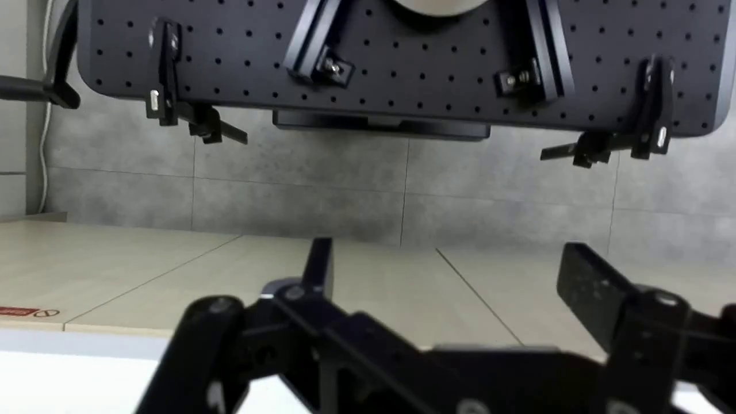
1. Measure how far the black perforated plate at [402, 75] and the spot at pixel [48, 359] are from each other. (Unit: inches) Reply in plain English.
Straight-line distance, the black perforated plate at [402, 75] to the spot at pixel [48, 359]: 17.9 in.
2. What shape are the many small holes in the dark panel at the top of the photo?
Round
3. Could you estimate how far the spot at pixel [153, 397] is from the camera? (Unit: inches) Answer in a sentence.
In this image, the depth of the spot at pixel [153, 397] is roughly 3.1 in.
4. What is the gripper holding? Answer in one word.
Nothing
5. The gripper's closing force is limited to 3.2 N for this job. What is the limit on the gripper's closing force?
3.2 N
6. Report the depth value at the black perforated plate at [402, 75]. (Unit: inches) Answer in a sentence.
The picture puts the black perforated plate at [402, 75] at a depth of 16.1 in.
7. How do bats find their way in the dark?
Many bats make high-pitched calls and listen for the echoes.
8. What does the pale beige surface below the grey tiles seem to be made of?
Wood or wood-look boards
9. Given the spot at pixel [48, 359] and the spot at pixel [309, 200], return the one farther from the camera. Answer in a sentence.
Looking at the spot at pixel [48, 359] and the spot at pixel [309, 200], the one further back is the spot at pixel [309, 200].
